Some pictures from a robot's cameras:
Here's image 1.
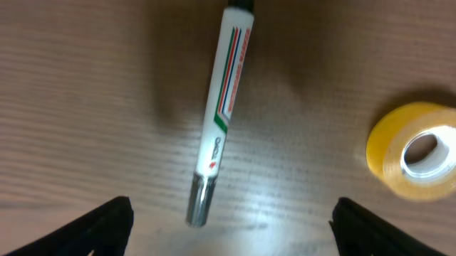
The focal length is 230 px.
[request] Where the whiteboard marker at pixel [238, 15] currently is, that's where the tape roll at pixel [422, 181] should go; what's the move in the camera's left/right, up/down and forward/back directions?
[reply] 108 mm to the left, then 86 mm up, then 21 mm back
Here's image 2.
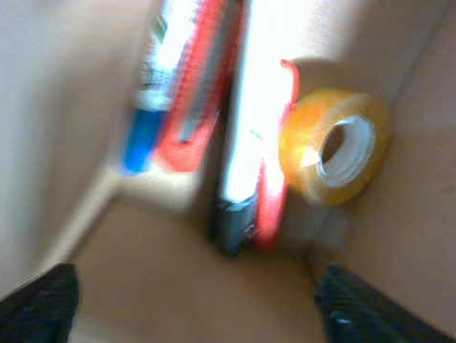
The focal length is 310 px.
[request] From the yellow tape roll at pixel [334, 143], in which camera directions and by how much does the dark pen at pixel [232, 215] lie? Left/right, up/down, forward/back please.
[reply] 57 mm to the left, then 37 mm down, then 8 mm back
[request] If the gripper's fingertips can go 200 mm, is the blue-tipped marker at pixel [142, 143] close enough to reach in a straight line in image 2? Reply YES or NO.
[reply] YES
